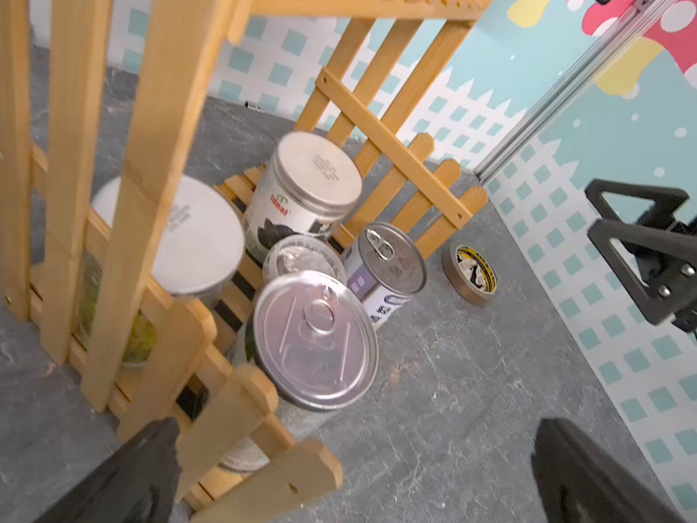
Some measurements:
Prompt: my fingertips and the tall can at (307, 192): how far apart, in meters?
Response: 0.227 m

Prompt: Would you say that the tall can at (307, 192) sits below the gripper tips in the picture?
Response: no

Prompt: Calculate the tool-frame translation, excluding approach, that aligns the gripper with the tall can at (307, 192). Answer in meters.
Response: left by 0.036 m, down by 0.026 m

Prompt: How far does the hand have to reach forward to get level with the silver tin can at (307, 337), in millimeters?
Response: 97 mm

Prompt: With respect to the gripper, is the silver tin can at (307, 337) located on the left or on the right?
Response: left

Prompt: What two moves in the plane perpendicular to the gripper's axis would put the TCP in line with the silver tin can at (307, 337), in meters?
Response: left by 0.024 m, down by 0.054 m

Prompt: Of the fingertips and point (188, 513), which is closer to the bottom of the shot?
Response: point (188, 513)

